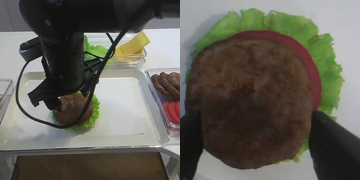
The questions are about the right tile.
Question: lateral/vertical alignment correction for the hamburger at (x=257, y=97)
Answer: right by 0.0 centimetres; up by 0.3 centimetres

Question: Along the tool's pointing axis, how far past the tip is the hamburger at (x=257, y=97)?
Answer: 3.2 centimetres

